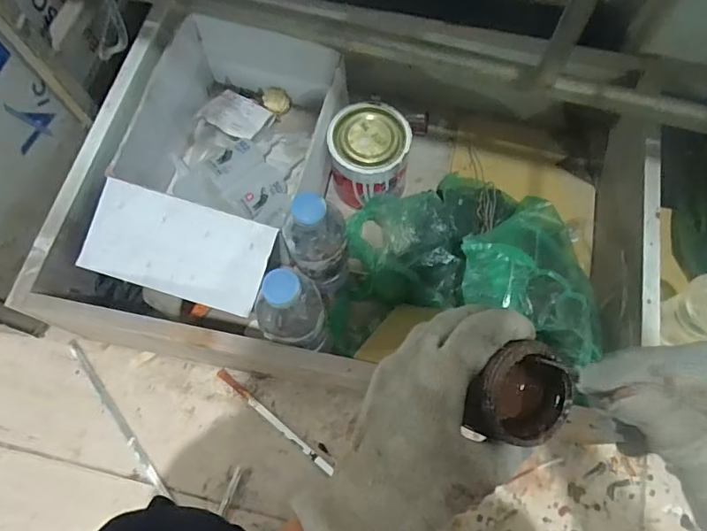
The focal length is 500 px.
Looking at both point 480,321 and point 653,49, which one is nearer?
point 480,321

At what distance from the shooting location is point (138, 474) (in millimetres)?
579

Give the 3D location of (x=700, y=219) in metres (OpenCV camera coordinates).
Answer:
(0.407, -0.054, 0.558)

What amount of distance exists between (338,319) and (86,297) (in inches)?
10.98

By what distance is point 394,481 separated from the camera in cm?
23.1

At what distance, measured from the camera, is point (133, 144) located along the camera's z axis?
559mm

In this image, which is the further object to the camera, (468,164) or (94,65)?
(468,164)

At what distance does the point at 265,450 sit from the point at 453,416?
397 mm

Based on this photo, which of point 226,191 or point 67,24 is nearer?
point 67,24

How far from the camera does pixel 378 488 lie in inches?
9.09

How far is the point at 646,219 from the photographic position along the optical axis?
504mm

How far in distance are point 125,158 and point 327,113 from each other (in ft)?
0.730

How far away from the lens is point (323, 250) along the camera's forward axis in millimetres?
470

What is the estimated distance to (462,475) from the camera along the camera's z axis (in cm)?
23.7

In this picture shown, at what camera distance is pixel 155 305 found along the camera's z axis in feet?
1.830

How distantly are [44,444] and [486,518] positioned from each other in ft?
1.662

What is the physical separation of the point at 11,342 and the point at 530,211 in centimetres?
63.2

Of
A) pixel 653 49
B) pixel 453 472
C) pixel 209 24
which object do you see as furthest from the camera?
pixel 209 24

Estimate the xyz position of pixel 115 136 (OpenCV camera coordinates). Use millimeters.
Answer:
(-256, -139, 556)

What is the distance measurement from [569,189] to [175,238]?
496mm

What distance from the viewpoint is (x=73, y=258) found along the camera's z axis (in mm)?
536

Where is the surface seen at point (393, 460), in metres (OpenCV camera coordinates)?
(0.019, 0.092, 0.233)

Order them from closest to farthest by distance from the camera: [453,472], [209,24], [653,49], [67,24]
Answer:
[453,472] < [67,24] < [653,49] < [209,24]
